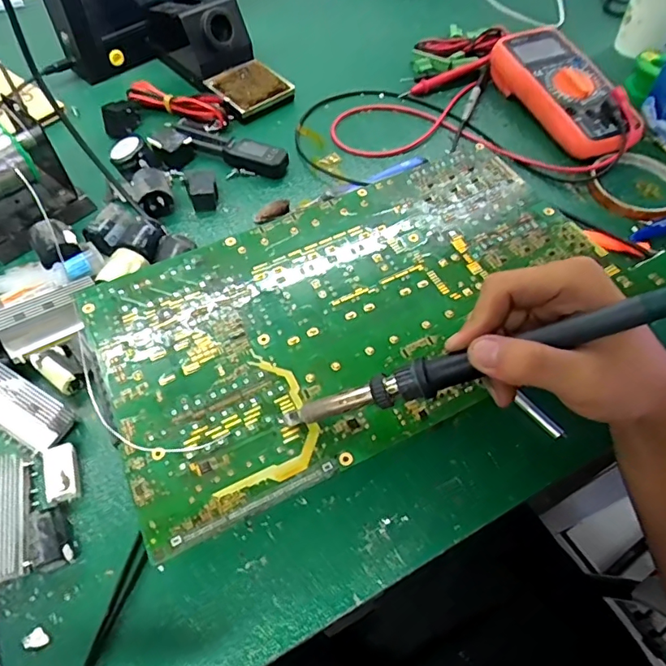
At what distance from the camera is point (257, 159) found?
1.529 feet

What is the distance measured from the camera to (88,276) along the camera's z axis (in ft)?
1.251

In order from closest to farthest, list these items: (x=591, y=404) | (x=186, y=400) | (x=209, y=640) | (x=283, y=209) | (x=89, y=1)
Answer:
1. (x=591, y=404)
2. (x=209, y=640)
3. (x=186, y=400)
4. (x=283, y=209)
5. (x=89, y=1)

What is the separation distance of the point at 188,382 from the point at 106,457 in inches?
2.80

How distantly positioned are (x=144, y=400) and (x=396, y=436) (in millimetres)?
153

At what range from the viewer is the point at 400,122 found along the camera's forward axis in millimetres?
534

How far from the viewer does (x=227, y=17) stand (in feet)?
1.690

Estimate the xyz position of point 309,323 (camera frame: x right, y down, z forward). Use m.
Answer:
(-0.015, -0.006, 0.338)

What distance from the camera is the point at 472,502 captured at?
1.042 feet

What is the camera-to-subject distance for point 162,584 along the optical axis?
0.941 ft

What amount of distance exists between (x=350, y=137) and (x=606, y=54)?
370mm

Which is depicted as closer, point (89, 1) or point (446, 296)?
point (446, 296)

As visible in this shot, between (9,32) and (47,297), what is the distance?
50.3 centimetres

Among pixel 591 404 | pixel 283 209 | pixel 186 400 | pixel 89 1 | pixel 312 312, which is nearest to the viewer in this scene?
pixel 591 404

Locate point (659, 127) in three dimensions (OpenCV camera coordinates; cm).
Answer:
(32.2, -20.3, 50.2)

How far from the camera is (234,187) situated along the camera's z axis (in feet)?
1.544

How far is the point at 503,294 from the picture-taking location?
9.87 inches

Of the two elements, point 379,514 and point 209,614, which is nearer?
point 209,614

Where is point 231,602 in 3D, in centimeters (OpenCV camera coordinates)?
(-5.7, 14.9, 28.3)

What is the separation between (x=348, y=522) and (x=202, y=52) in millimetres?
473

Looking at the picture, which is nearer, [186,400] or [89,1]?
[186,400]

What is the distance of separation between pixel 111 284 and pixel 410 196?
0.764 ft

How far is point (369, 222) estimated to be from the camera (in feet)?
1.260
